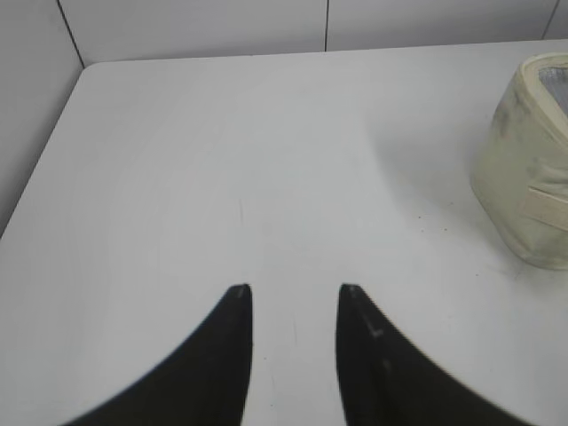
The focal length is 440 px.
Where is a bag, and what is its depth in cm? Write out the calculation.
Pixel: (523, 169)
Edge pixels: (519, 66), (519, 256)
Size in the image = 256 - 66 = 190 px
True size ≈ 17.4 cm
Distance = focal length * true size / size in the image = 440 * 17.4 / 190 = 40.3 cm
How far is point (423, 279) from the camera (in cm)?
40.3
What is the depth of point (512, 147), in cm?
38.5
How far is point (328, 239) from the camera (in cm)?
43.6
